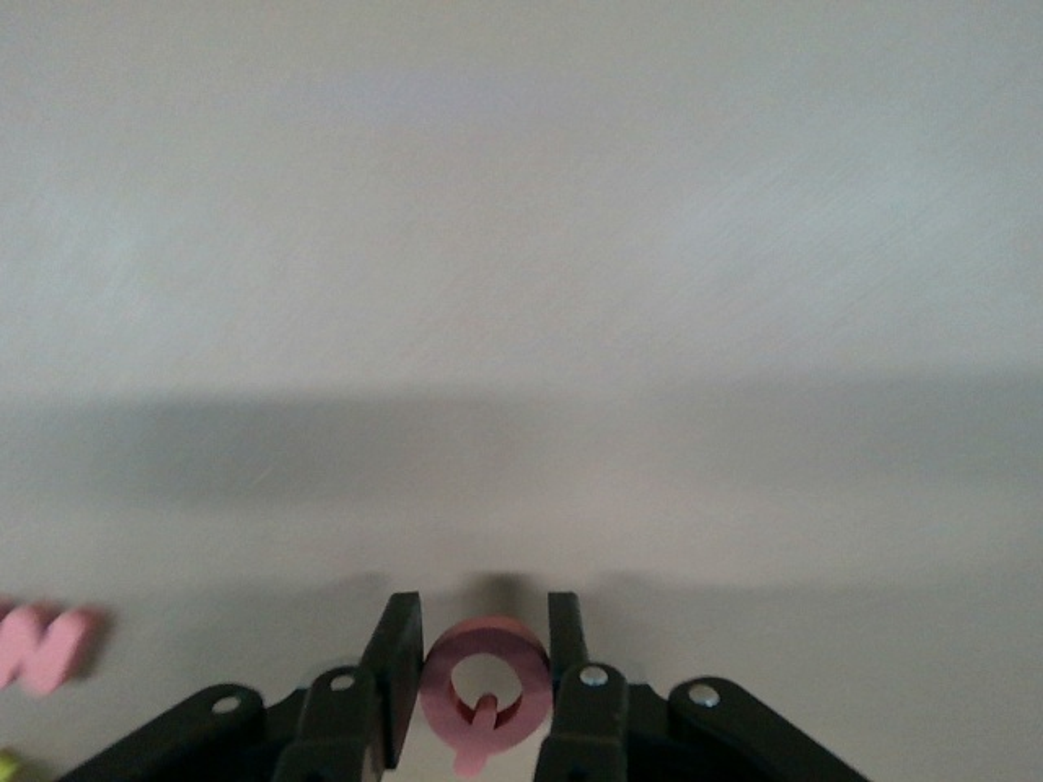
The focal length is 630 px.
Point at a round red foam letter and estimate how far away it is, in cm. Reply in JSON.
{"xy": [483, 702], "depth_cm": 15.8}
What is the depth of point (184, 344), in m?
0.178
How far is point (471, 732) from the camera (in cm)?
15.5
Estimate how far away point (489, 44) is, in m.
0.169
